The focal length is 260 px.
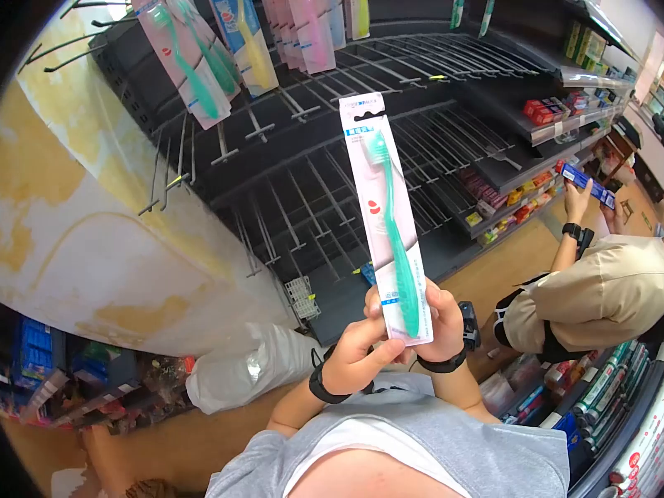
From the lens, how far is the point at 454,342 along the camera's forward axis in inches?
8.90

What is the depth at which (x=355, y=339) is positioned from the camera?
0.22 metres

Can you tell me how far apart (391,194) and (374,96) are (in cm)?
9.4

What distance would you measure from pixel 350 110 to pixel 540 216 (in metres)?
2.02

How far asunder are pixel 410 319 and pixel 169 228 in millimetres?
468

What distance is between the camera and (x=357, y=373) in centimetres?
21.7

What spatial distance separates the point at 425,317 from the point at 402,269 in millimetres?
49

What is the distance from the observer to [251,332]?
0.77 m

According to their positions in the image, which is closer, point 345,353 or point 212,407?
point 345,353

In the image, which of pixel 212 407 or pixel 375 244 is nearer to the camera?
pixel 375 244

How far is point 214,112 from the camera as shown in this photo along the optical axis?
0.26 m

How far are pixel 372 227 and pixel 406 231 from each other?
0.092 ft

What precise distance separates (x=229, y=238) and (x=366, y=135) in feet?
2.11

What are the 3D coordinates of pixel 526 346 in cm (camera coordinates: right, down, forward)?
(56.3, 28.1, 54.0)

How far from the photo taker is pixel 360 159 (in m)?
0.20

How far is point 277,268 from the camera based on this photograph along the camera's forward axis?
1.26 metres

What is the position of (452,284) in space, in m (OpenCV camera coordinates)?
(0.709, 0.204, 1.373)

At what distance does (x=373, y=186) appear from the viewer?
20.6 cm

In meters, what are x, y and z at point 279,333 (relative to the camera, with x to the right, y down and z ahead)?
(-0.214, 0.335, 0.965)

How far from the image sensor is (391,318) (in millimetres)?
209
